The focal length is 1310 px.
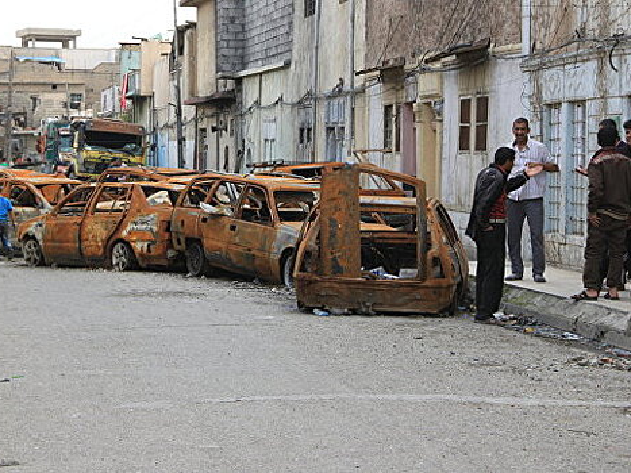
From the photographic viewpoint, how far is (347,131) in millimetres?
30660

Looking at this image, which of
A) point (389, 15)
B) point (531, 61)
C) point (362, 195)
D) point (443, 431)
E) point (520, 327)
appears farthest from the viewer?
point (389, 15)

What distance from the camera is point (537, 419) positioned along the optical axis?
320 inches

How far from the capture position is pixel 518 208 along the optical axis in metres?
15.3

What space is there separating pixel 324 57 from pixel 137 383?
24306 millimetres

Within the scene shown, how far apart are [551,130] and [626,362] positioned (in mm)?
8297

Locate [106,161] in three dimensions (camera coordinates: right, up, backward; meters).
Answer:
(-7.55, 2.70, -47.09)

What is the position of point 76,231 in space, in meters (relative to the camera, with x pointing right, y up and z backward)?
(-3.71, 0.07, -20.26)

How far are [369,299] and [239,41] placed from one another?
3007 centimetres

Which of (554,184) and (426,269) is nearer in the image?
(426,269)

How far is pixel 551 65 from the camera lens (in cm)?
1835

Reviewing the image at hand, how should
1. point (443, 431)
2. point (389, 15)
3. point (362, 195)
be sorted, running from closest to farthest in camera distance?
point (443, 431) < point (362, 195) < point (389, 15)

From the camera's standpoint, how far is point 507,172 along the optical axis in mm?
13398

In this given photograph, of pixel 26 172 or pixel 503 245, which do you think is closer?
pixel 503 245

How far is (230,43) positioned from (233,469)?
1455 inches

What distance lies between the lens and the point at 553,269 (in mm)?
17515

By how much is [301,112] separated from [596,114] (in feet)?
62.6

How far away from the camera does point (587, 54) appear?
671 inches

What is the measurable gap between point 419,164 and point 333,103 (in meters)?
7.47

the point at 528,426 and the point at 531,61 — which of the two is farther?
the point at 531,61

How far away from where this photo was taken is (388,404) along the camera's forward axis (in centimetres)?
850

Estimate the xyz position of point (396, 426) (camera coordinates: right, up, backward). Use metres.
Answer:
(0.48, -1.13, -7.78)

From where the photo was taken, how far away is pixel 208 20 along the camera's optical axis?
4613 centimetres
